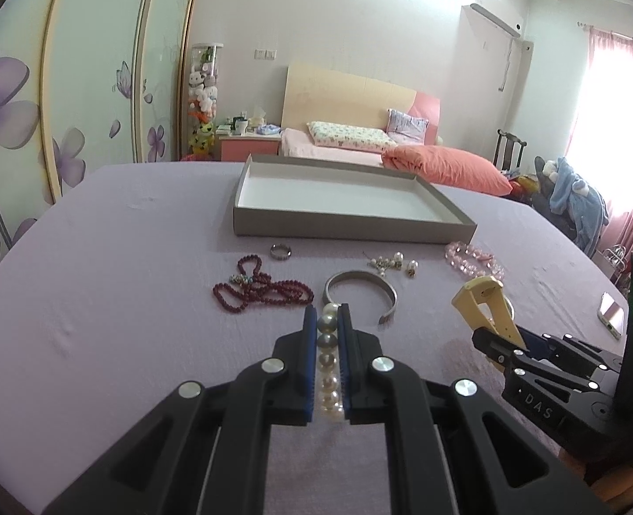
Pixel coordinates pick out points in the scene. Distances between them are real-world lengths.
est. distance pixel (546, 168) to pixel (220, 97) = 277 centimetres
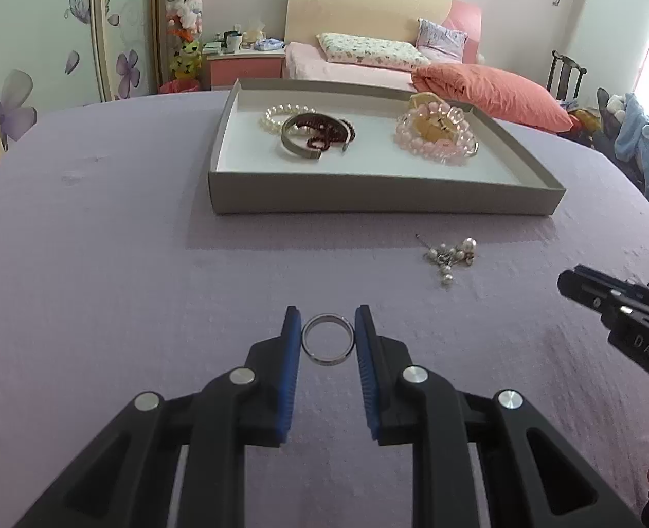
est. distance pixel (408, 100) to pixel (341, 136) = 15 centimetres
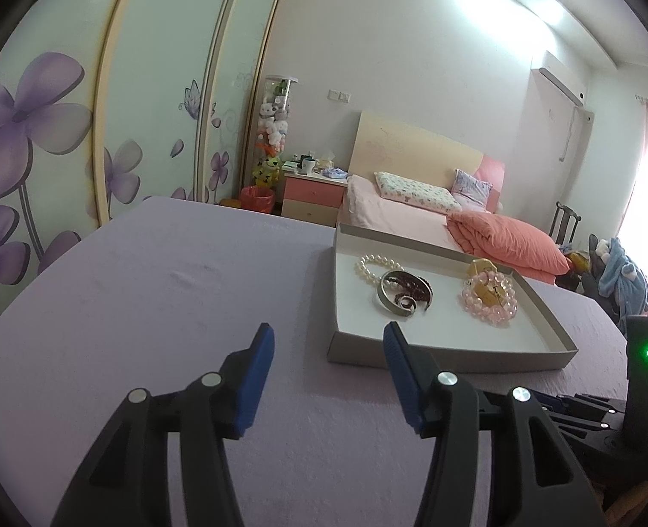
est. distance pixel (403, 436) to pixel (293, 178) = 187 centimetres
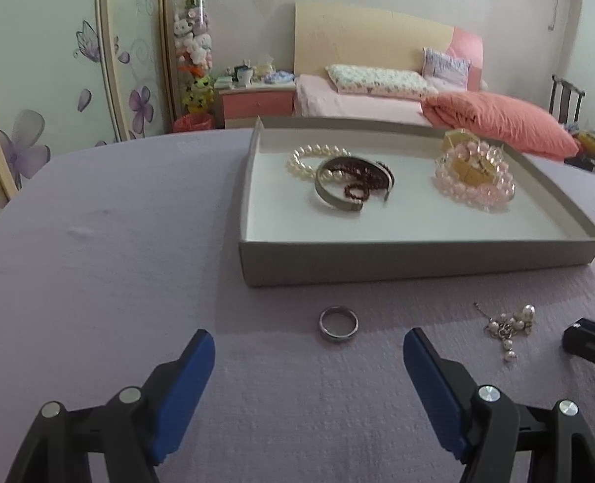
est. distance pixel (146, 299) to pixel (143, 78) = 176 centimetres
